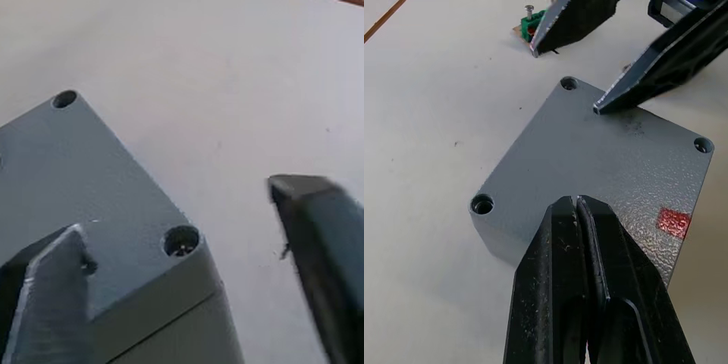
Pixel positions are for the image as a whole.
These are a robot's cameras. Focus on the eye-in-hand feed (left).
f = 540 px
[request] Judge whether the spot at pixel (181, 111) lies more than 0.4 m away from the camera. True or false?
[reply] false
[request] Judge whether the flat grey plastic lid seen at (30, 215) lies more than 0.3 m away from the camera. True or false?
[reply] false
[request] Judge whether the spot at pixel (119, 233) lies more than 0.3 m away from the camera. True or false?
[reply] false
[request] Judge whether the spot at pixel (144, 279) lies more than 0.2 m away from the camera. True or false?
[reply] false
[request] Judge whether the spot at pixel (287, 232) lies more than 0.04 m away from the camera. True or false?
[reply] true
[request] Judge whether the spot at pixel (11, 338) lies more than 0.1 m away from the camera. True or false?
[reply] false
